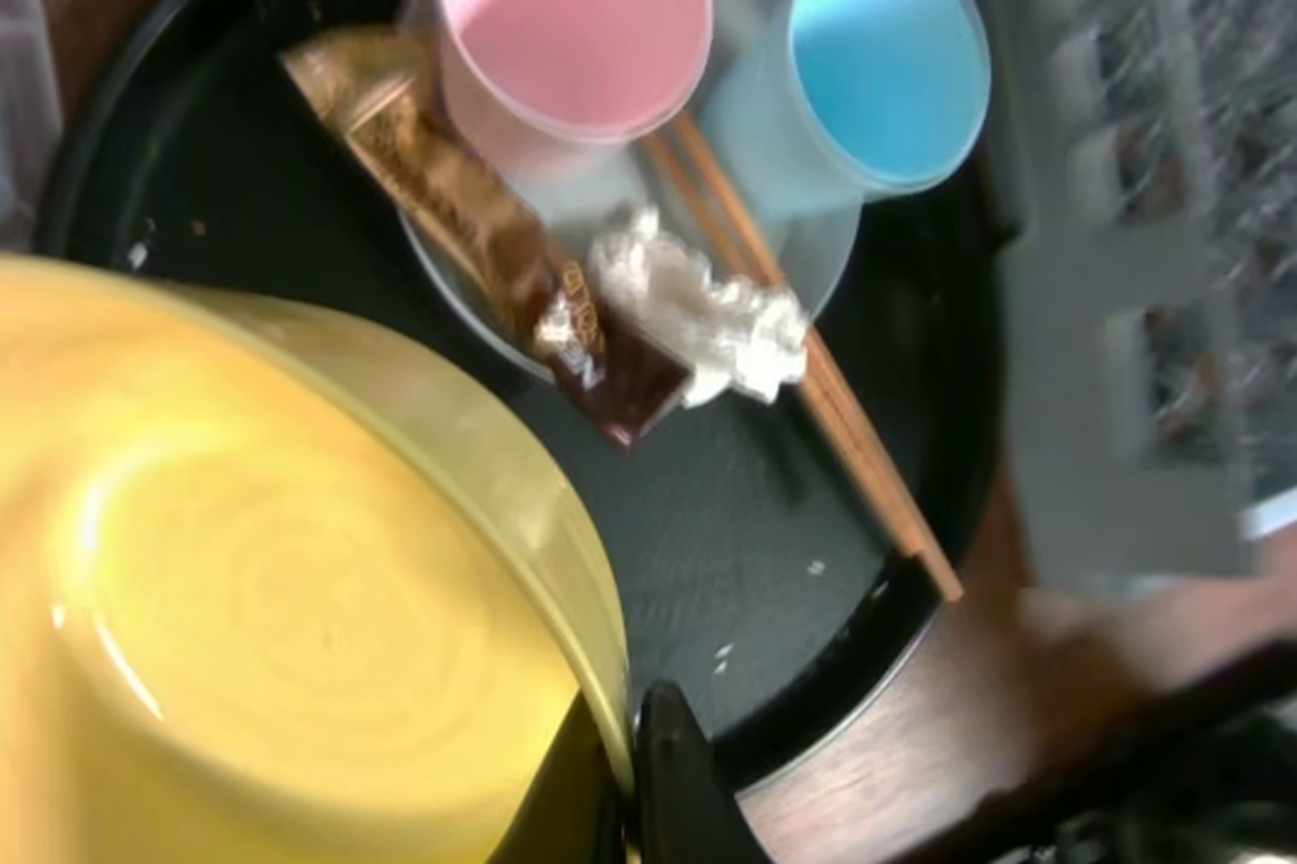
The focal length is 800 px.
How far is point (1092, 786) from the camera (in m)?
0.397
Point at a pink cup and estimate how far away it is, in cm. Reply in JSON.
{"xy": [568, 72], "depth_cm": 21.9}
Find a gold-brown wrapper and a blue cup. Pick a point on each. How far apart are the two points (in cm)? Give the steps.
Gold-brown wrapper: at (360, 69), depth ≈ 23.4 cm
Blue cup: at (845, 108), depth ≈ 28.5 cm
Gap in the image plane ≈ 15.7 cm
Depth gap = 28.5 − 23.4 = 5.1 cm
Distance = √(gap in the image plane² + depth gap²) = √(15.7² + 5.1²) = 16.5 cm
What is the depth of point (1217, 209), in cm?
40.4
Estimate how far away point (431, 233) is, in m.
0.257
